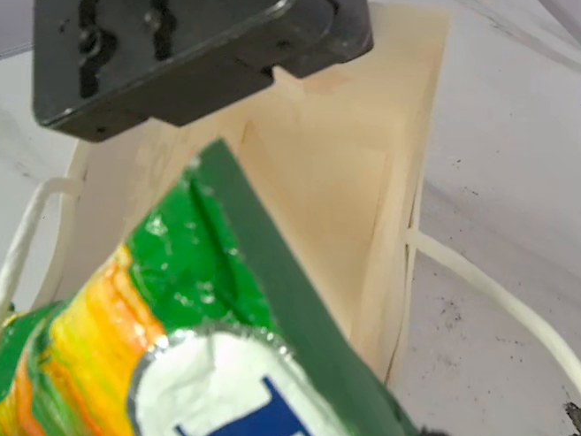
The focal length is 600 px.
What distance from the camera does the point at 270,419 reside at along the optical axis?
0.089m

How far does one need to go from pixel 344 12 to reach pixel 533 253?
438mm

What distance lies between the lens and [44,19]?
140mm

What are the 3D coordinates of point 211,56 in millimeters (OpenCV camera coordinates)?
(-14, -29, 116)

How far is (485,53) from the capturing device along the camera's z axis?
61.1 cm

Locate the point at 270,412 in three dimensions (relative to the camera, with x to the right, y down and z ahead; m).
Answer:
(-0.002, 0.024, 0.089)

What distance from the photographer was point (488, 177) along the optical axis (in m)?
0.540

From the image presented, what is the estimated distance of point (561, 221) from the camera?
51.7 cm

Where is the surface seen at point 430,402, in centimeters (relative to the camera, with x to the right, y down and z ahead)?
(10.8, 12.7, 45.5)

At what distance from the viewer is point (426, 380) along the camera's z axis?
46.2 centimetres

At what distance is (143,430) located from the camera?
97 mm

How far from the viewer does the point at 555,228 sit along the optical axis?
1.684 ft

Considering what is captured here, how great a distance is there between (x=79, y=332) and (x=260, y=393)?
0.030 m

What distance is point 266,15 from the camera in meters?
0.107
